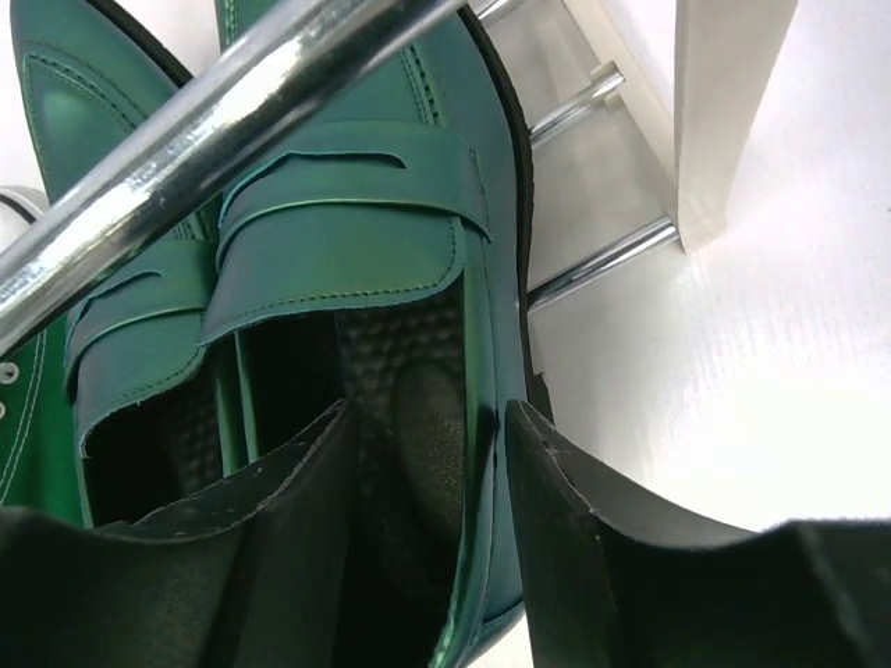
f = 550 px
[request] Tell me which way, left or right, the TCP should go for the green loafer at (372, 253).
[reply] left
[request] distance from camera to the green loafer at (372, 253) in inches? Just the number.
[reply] 5.2
